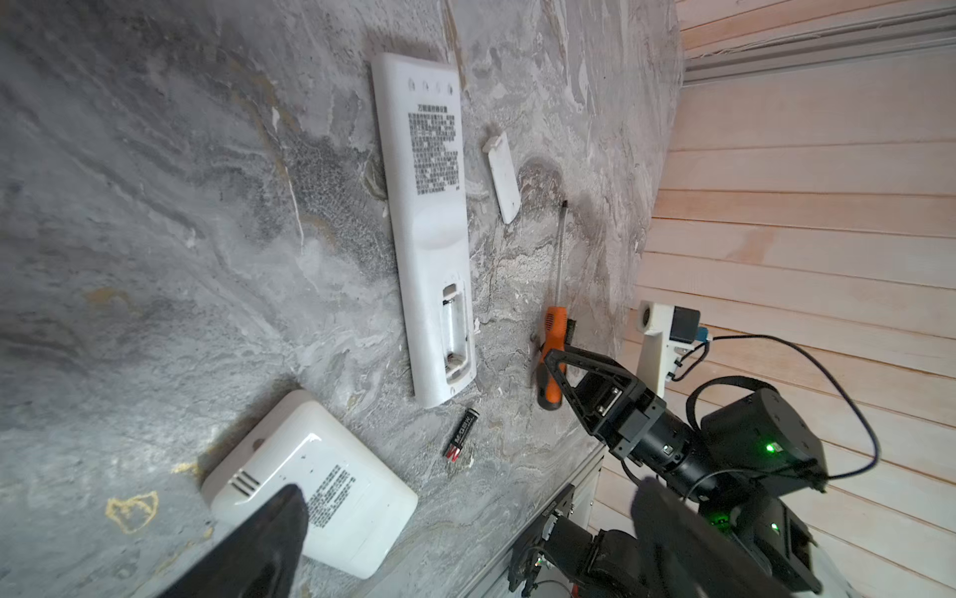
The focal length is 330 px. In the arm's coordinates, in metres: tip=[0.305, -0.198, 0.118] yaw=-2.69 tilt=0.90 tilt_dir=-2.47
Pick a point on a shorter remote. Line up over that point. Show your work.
Shorter remote: pixel (330, 487)
Going straight down, the gripper lands at: (289, 381)
Offset right in the picture ≈ 0.006 m
Offset up in the picture ≈ -0.053 m
Picture right, in the arm's axes = (cos(yaw), sin(yaw)) = (cos(-2.69), sin(-2.69)) = (-0.900, -0.436)
Picture up, in the arm's axes = (-sin(yaw), cos(yaw)) = (0.436, -0.900)
Move = offset right × picture right + offset up × picture up = 0.006 × (-0.900, -0.436) + (-0.053) × (0.436, -0.900) = (-0.029, 0.045) m
New position = tip + move = (0.305, -0.198) + (-0.029, 0.045) = (0.276, -0.153) m
Distance to move = √((-0.029)² + 0.045²) = 0.054 m
Lined up already (within 0.02 m)? 0.054 ≥ 0.02, so no
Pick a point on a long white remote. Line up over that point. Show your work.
Long white remote: pixel (429, 233)
Going straight down, the gripper lands at: (289, 381)
Offset right in the picture ≈ 0.072 m
Offset up in the picture ≈ 0.059 m
Picture right, in the arm's axes = (cos(yaw), sin(yaw)) = (cos(-2.69), sin(-2.69)) = (-0.900, -0.436)
Picture up, in the arm's axes = (-sin(yaw), cos(yaw)) = (0.436, -0.900)
Move = offset right × picture right + offset up × picture up = 0.072 × (-0.900, -0.436) + 0.059 × (0.436, -0.900) = (-0.039, -0.084) m
New position = tip + move = (0.305, -0.198) + (-0.039, -0.084) = (0.266, -0.282) m
Distance to move = √((-0.039)² + (-0.084)²) = 0.093 m
Lined up already (within 0.02 m)? 0.093 ≥ 0.02, so no
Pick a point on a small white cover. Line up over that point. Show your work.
Small white cover: pixel (502, 177)
Going straight down, the gripper lands at: (289, 381)
Offset right in the picture ≈ 0.153 m
Offset up in the picture ≈ 0.091 m
Picture right, in the arm's axes = (cos(yaw), sin(yaw)) = (cos(-2.69), sin(-2.69)) = (-0.900, -0.436)
Picture up, in the arm's axes = (-sin(yaw), cos(yaw)) = (0.436, -0.900)
Move = offset right × picture right + offset up × picture up = 0.153 × (-0.900, -0.436) + 0.091 × (0.436, -0.900) = (-0.098, -0.149) m
New position = tip + move = (0.305, -0.198) + (-0.098, -0.149) = (0.207, -0.347) m
Distance to move = √((-0.098)² + (-0.149)²) = 0.178 m
Lined up already (within 0.02 m)? 0.178 ≥ 0.02, so no
